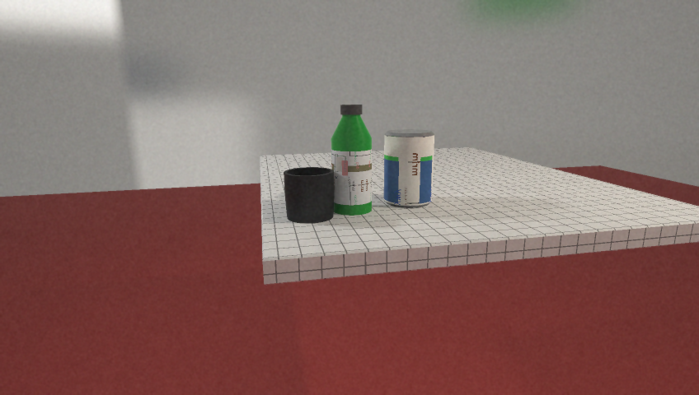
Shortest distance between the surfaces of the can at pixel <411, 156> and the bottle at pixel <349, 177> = 2.9 centimetres
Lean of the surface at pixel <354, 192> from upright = 0°
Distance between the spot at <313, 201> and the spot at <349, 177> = 6.4 centimetres
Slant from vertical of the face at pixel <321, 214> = 3°
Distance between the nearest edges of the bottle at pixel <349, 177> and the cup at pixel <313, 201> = 0.4 centimetres
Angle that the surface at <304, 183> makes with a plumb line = 0°
